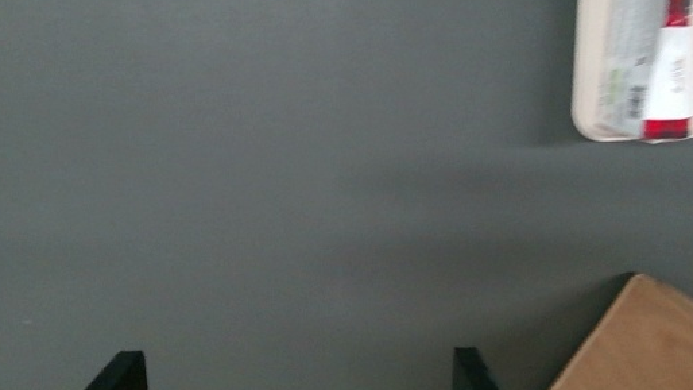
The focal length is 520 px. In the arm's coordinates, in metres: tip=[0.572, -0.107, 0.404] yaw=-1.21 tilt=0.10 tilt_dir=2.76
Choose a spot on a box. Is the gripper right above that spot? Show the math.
Box: pixel (659, 6)
Spot straight below the gripper: (345, 147)
Gap right in the image ≈ 0.258 m
Gap up in the image ≈ 0.128 m
Image right, in the arm's axes = (cos(yaw), sin(yaw)) = (cos(-1.21), sin(-1.21)) = (0.353, -0.936)
Image up, in the arm's axes = (-sin(yaw), cos(yaw)) = (0.936, 0.353)
Move = gap right · image right + gap up · image up = 0.258 · (0.353, -0.936) + 0.128 · (0.936, 0.353) = (0.211, -0.196) m
Target = tip + move = (0.572, -0.107) + (0.211, -0.196) = (0.783, -0.303) m
Distance to move = √(0.211² + (-0.196)²) = 0.288 m
Lined up (within 0.02 m)? 0.288 ≥ 0.02, so no
